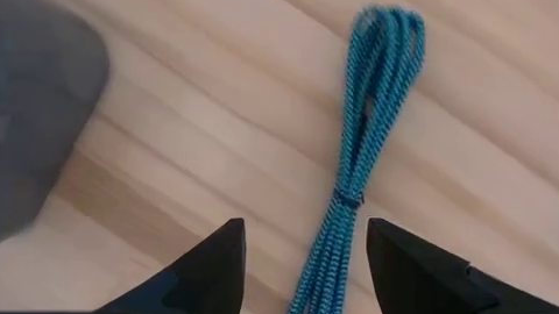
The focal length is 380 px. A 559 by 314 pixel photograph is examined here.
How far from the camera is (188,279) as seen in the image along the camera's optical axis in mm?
68

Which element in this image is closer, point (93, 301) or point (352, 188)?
point (352, 188)

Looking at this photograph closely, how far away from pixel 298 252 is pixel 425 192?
70 mm

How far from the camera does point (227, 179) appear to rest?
0.20 metres

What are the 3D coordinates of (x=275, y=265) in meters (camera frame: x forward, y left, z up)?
(0.196, 0.002, -0.057)

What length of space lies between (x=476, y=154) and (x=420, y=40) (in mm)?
61

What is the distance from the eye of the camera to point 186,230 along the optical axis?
0.20 m

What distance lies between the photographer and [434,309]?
0.226 ft

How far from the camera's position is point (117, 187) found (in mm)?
202

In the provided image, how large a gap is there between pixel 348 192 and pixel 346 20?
0.08 meters

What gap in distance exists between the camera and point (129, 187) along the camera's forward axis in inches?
7.91

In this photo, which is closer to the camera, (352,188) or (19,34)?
(352,188)

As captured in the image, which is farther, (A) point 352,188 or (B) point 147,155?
(B) point 147,155

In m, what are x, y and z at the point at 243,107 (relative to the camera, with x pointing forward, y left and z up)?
(0.192, 0.018, 0.025)

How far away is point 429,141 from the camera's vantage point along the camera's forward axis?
0.18m

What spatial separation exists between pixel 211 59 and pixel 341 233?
107 millimetres

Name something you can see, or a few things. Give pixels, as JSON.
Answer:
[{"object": "teal cable", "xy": [354, 177]}]

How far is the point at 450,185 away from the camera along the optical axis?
184 millimetres
